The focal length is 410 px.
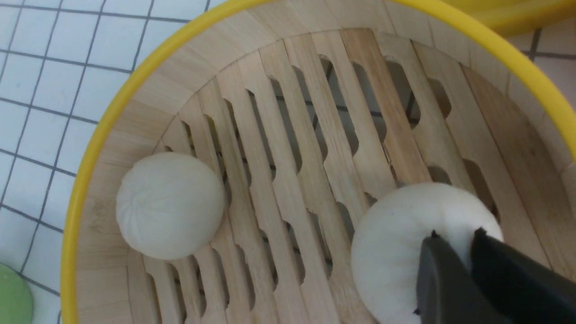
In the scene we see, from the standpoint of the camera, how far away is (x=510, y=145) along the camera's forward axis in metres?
0.160

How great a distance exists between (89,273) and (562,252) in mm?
206

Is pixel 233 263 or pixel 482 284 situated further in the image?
pixel 233 263

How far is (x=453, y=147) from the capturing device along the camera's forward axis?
170 mm

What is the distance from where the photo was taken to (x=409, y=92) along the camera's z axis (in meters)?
0.183

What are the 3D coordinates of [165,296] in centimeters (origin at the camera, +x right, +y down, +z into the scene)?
(-6.9, 6.7, 21.6)

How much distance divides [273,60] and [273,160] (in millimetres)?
51

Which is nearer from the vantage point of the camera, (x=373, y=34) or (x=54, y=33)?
(x=373, y=34)

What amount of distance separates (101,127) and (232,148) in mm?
64

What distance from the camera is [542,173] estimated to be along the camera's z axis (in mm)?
154

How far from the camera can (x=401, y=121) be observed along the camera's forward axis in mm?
181

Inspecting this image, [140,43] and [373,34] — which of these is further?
[140,43]

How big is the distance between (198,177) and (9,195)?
0.776ft

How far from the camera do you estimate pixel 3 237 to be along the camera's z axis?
32.8 cm

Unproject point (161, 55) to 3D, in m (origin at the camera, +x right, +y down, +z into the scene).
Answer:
(-0.063, -0.053, 0.191)

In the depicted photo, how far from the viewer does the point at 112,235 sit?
21.7cm

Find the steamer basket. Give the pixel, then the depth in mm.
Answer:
[90, 149], 201 mm

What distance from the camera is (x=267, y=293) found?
0.194 meters
